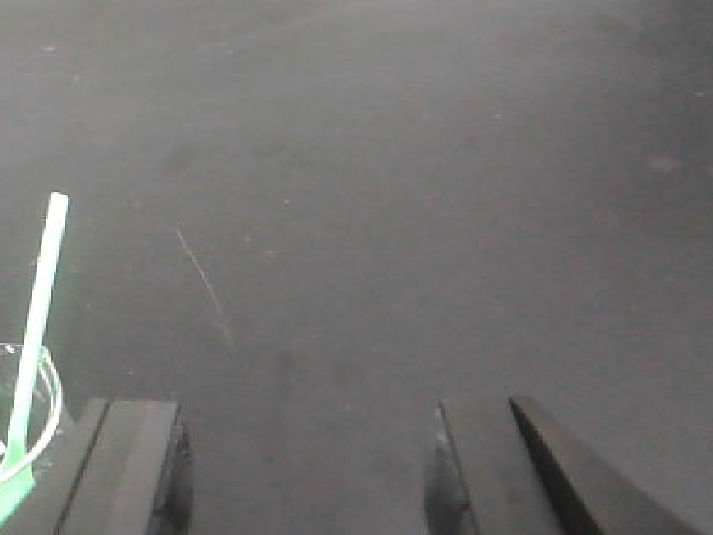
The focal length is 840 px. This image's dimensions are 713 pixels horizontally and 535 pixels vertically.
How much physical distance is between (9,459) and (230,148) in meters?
0.192

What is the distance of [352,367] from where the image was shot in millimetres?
308

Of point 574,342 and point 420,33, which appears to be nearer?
point 574,342

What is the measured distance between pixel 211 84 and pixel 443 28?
129 millimetres

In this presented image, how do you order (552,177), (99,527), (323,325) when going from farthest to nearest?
(552,177), (323,325), (99,527)

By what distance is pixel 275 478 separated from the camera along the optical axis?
28.0 centimetres

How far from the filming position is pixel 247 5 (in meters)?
0.479

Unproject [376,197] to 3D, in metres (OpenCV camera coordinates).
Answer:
(0.009, -0.031, 0.367)

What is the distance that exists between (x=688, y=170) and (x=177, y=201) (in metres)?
0.222

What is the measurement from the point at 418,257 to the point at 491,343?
0.164 ft

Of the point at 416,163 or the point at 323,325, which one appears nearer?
the point at 323,325

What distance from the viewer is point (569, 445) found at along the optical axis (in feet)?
0.335

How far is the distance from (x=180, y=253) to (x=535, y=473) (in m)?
0.268

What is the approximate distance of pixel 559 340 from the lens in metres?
0.313

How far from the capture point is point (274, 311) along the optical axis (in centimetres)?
32.7

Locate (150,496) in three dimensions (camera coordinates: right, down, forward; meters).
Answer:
(-0.024, 0.026, 0.096)

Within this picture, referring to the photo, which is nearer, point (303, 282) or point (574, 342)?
point (574, 342)

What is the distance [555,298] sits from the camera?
1.069 ft

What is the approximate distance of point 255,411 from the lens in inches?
11.70

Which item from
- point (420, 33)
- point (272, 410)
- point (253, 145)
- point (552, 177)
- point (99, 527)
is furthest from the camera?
point (420, 33)

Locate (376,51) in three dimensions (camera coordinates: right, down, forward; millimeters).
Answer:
(10, -114, 442)

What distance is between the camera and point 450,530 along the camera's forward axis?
104 mm

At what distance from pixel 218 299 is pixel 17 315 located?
0.081m
